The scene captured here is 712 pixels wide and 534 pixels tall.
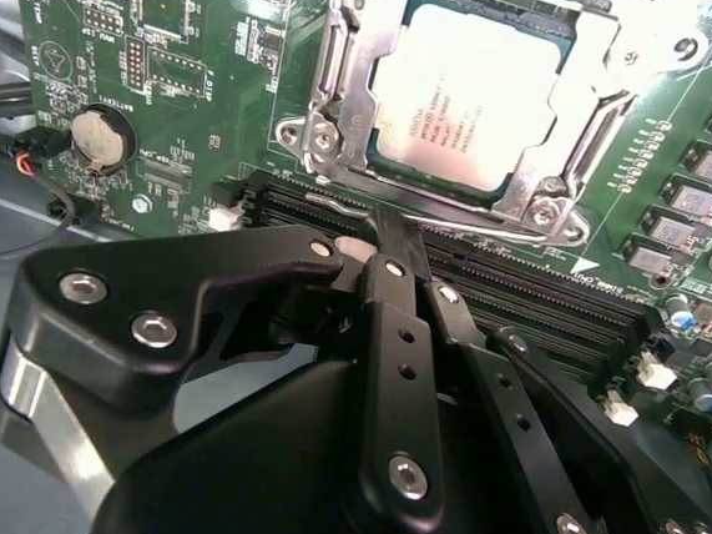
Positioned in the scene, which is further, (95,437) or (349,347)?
(349,347)

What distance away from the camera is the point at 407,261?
0.429 ft

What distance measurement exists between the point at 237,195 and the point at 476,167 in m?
0.07

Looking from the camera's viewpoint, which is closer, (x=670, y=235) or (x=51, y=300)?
(x=51, y=300)

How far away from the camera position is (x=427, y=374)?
0.08 meters

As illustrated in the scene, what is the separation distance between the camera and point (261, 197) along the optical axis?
165mm

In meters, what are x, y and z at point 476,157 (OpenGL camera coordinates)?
(0.035, 0.031, -0.141)

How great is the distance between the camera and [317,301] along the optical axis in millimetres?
109

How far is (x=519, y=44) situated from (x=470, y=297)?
0.09 meters

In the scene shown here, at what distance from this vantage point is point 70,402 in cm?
6.6

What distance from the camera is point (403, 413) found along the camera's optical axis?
7.3cm

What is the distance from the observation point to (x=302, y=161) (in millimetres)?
161

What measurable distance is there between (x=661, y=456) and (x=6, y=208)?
269 mm

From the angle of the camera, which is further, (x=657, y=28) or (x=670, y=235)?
(x=670, y=235)

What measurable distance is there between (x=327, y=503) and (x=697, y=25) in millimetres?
135

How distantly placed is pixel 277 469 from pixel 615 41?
12.3 centimetres

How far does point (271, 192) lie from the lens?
0.17 metres

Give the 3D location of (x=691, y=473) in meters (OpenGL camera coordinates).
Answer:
(0.119, -0.073, -0.174)

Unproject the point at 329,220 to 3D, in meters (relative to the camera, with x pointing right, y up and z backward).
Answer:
(-0.009, 0.016, -0.166)

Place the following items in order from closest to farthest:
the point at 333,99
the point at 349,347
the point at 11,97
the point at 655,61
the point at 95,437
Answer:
the point at 95,437
the point at 349,347
the point at 655,61
the point at 333,99
the point at 11,97

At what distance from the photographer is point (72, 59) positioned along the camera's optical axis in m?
0.16

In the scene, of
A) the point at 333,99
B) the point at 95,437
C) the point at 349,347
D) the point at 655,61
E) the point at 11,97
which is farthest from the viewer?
the point at 11,97
